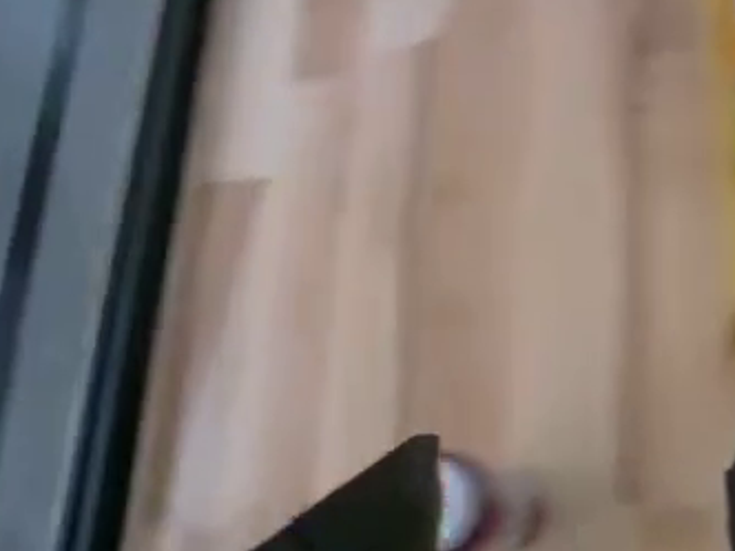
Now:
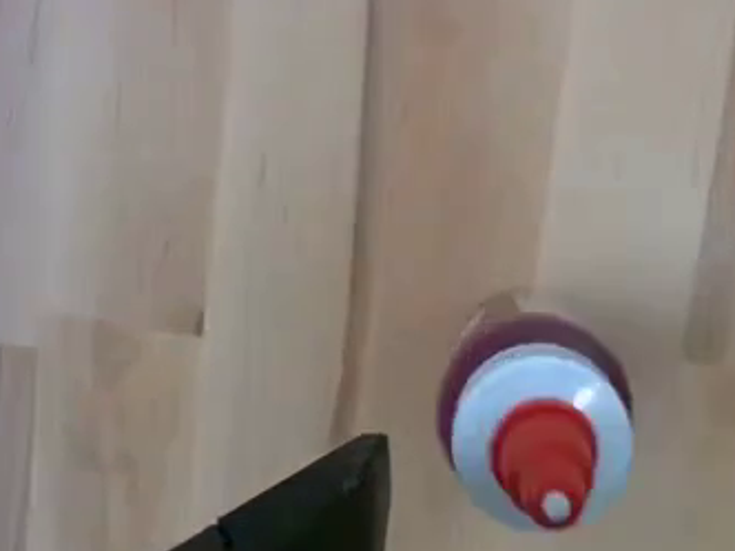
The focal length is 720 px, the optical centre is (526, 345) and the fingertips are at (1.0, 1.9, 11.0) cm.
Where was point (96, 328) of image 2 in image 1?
[255, 510]
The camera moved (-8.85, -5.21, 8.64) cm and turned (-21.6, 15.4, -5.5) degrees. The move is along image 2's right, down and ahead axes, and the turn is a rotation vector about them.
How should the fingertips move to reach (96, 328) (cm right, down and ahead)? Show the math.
Same point in image 1: (255, 510)
Lens distortion: small
Without the rotation = (255, 510) rotated by (21.6, -15.4, 5.5) degrees = (1, 196)
Disparity in y = 196 − 328 = -132 px
Pixels from centre = 196 − 345 = -149 px
Depth = (focal length × move down − pixels from centre × move ahead) ÷ disparity = (720 × (-5.21) − (-149) × 8.64) ÷ (-132) = (-3751.2 − (-1287.36)) ÷ (-132) = -2463.84 ÷ (-132) = 18.7 cm
Right of the camera = (x − centre x) × depth ÷ focal length = (96 − 526) × 18.7 ÷ 720 = -11.2 cm
Down from the camera = (y − centre y) × depth ÷ focal length = (328 − 345) × 18.7 ÷ 720 = -0.4 cm
From the fingertips = (right, down, depth) − fingertips = (-11.2, -0.4, 18.7) − (1.0, 1.9, 11.0) = (-12.2, -2.3, 7.7) cm
Between the fingers? no
